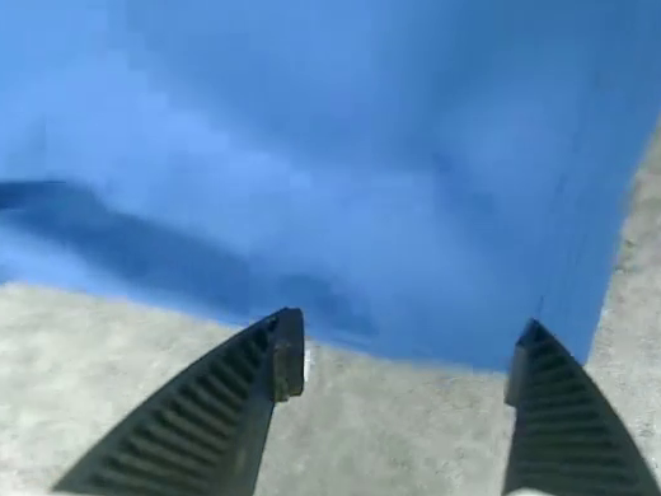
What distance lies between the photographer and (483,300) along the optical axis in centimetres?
19.8

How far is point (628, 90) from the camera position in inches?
6.26

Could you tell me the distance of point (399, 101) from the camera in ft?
0.54

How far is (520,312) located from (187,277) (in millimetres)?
117

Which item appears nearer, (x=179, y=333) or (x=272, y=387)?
(x=272, y=387)

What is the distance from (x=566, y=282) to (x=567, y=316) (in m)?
0.01

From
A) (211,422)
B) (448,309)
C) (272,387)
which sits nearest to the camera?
(211,422)

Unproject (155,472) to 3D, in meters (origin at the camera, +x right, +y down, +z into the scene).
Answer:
(-0.025, 0.032, 0.084)

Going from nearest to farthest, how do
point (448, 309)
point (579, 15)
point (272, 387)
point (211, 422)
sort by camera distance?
1. point (211, 422)
2. point (272, 387)
3. point (579, 15)
4. point (448, 309)

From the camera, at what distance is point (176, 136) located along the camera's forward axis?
0.18 metres

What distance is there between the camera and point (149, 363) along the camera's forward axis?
0.726 feet

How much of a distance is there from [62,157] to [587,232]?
16.8 centimetres

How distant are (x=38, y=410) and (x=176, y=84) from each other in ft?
0.50

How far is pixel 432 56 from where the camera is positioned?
0.16m

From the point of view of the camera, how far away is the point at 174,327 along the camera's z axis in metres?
0.21

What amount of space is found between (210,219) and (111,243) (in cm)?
3.6

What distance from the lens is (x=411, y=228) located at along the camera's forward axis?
18.6 cm

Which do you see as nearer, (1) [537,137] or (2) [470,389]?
(1) [537,137]

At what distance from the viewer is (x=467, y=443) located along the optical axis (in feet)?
0.75

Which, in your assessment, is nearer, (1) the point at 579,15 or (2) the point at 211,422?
(2) the point at 211,422

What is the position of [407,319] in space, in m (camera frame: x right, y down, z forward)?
(0.027, 0.026, 0.204)

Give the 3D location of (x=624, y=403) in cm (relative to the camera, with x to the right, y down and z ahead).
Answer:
(11.2, 5.9, 21.8)

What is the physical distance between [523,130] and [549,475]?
0.11 metres
